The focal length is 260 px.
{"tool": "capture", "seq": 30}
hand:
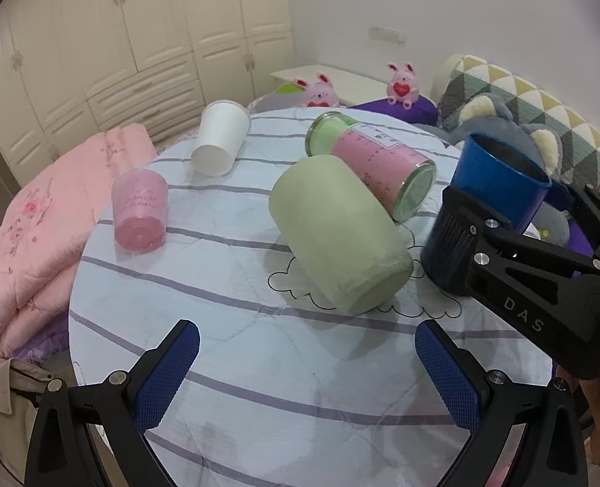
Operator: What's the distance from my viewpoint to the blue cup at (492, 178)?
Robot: approximately 11.0 cm
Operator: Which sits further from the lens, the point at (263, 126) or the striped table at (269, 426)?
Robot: the point at (263, 126)
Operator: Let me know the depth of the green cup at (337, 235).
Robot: approximately 15.6 cm
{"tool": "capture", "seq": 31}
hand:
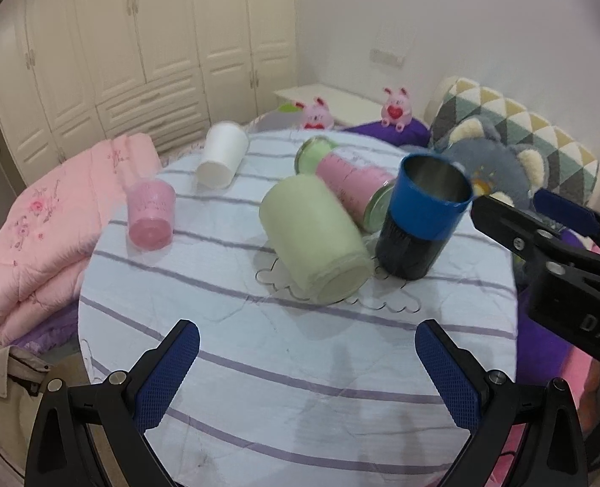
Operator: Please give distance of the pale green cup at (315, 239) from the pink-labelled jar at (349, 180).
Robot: approximately 9.9 cm
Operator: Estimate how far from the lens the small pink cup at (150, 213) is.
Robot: approximately 25.3 cm
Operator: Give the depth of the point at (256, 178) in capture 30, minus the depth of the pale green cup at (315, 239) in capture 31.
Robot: 9.3 cm
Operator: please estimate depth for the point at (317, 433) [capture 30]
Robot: approximately 13.1 cm
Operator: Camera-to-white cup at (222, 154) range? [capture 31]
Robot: approximately 32.9 cm
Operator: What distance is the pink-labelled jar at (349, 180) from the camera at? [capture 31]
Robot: approximately 26.5 cm
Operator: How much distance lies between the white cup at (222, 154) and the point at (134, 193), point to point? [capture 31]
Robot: approximately 12.9 cm
